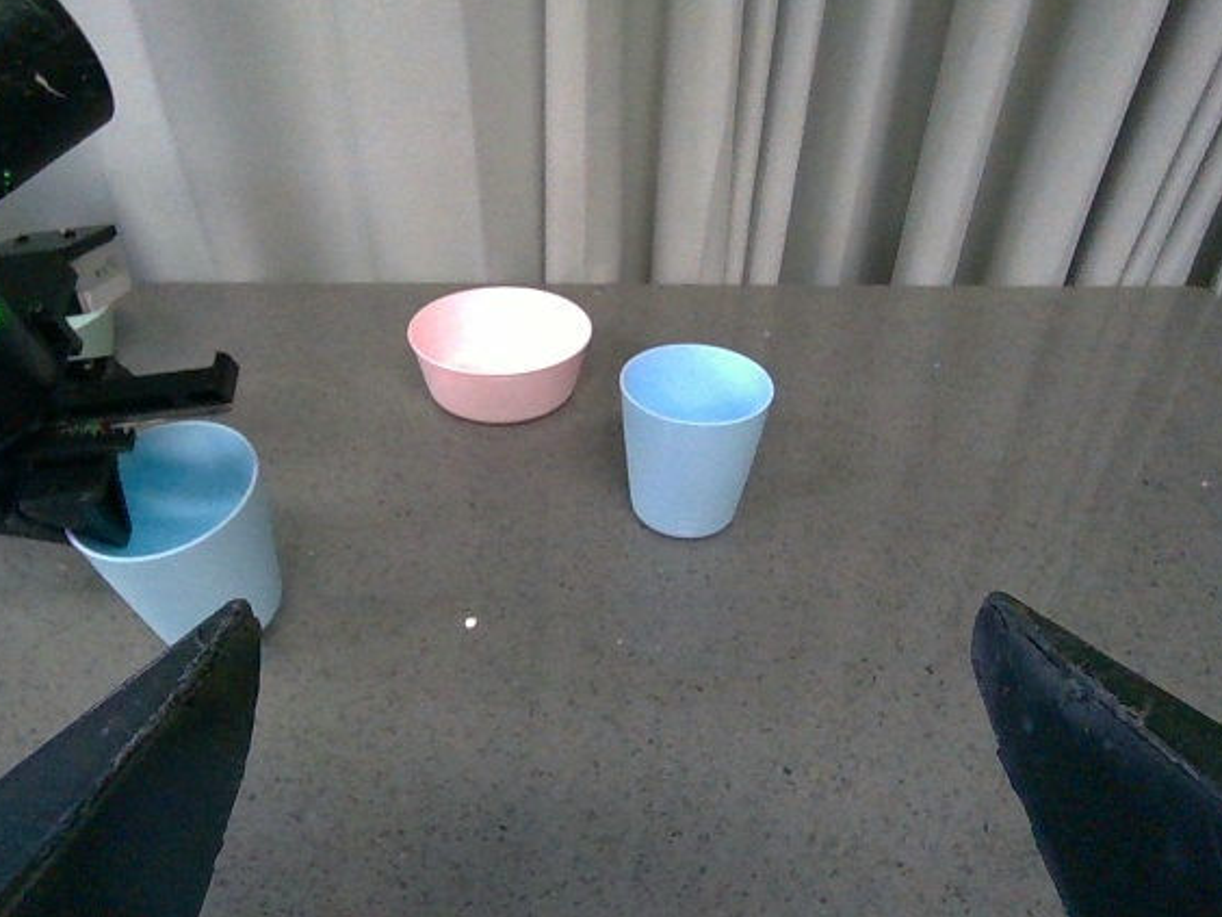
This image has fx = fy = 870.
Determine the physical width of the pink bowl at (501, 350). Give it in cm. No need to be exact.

about 11 cm

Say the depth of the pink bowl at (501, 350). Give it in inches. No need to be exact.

about 25 in

